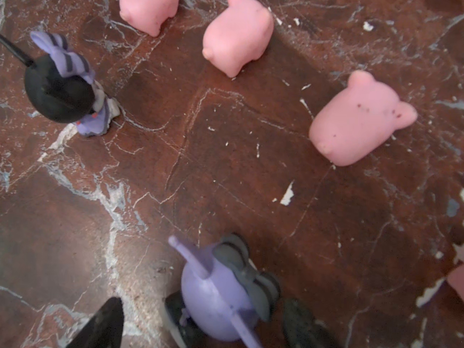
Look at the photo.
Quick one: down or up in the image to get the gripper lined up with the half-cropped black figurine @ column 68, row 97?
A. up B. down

A

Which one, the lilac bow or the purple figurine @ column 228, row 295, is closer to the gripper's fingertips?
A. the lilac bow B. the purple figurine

B

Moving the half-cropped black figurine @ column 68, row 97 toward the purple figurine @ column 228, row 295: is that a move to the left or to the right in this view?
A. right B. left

A

